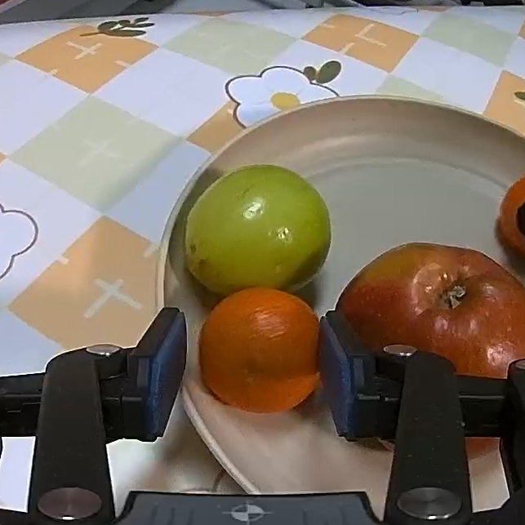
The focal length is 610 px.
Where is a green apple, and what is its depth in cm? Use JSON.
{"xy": [259, 230], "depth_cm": 18.3}
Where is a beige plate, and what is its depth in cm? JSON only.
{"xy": [399, 171], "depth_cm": 25.7}
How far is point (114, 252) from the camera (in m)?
0.224
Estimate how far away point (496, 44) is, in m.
0.368
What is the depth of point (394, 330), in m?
0.152
